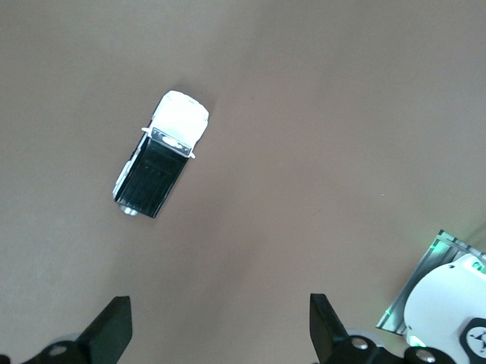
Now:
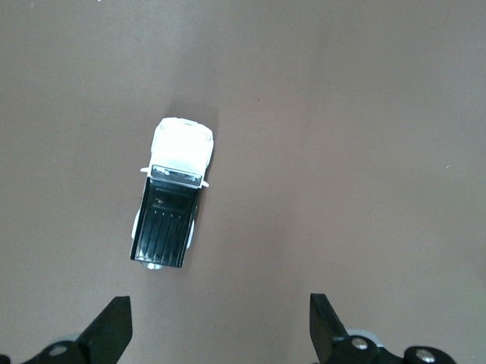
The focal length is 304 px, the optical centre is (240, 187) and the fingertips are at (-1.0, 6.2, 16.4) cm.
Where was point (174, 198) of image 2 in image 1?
[165, 160]
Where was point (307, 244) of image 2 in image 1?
[259, 228]
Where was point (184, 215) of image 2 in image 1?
[169, 177]
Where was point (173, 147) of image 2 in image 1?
[174, 117]
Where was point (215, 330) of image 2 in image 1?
[163, 279]
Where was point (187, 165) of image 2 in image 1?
[182, 136]
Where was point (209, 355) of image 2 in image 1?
[152, 300]
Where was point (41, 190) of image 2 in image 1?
[42, 120]
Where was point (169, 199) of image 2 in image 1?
[160, 160]
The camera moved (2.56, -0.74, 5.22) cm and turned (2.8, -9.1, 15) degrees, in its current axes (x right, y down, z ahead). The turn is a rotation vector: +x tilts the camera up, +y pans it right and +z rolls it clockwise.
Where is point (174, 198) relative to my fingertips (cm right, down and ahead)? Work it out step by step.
In image 1: (165, 160)
Lens distortion: small
With the camera's turn undone = (165, 160) rotated by (-2.8, 9.1, -15) degrees = (212, 189)
Shift in x = 212 - 174 = 38 px
Pixels from centre = 212 - 240 = -28 px
Depth = (focal length * move right - pixels from centre * move ahead) / shift = (304 * 2.56 - (-28) * 5.22) / 38 = (778.24 - (-146.16)) / 38 = 924.4 / 38 = 24.3 cm
Right of the camera = (x - centre x) * depth / focal length = (174 - 240) * 24.3 / 304 = -5.3 cm
Down from the camera = (y - centre y) * depth / focal length = (198 - 187) * 24.3 / 304 = 0.9 cm
From the fingertips = (right, down, depth) - fingertips = (-5.3, 0.9, 24.3) - (-1.0, 6.2, 16.4) = (-4.3, -5.3, 7.9) cm
Would closing now pinch that exact spot? no
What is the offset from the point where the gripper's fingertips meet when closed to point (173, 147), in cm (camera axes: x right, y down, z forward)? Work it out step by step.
In image 1: (174, 117)
Lens distortion: small
With the camera's turn undone = (174, 117) rotated by (-2.8, 9.1, -15) degrees = (210, 146)
Shift in x = 210 - 173 = 37 px
Pixels from centre = 210 - 240 = -30 px
Depth = (focal length * move right - pixels from centre * move ahead) / shift = (304 * 2.56 - (-30) * 5.22) / 37 = (778.24 - (-156.6)) / 37 = 934.84 / 37 = 25.3 cm
Right of the camera = (x - centre x) * depth / focal length = (173 - 240) * 25.3 / 304 = -5.6 cm
Down from the camera = (y - centre y) * depth / focal length = (147 - 187) * 25.3 / 304 = -3.3 cm
From the fingertips = (right, down, depth) - fingertips = (-5.6, -3.3, 25.3) - (-1.0, 6.2, 16.4) = (-4.6, -9.5, 8.9) cm
Would closing now pinch that exact spot? no
